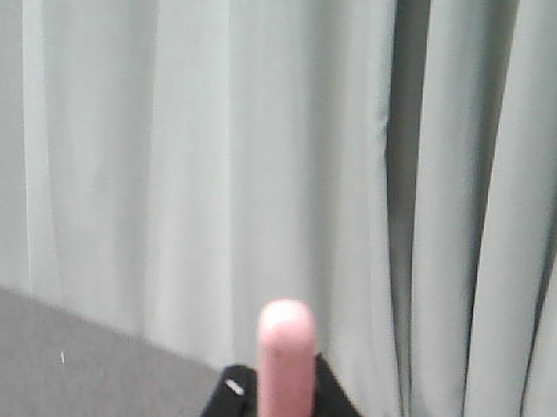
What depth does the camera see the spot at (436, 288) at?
approximately 23.8 inches

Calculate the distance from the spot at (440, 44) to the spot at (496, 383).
approximately 12.2 inches

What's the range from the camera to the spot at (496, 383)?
approximately 24.0 inches

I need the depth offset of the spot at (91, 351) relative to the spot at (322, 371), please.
approximately 26.1 inches

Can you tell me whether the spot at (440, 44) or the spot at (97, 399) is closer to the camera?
the spot at (440, 44)

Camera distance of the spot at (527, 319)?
approximately 23.3 inches

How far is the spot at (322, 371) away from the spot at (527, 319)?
approximately 21.0 inches

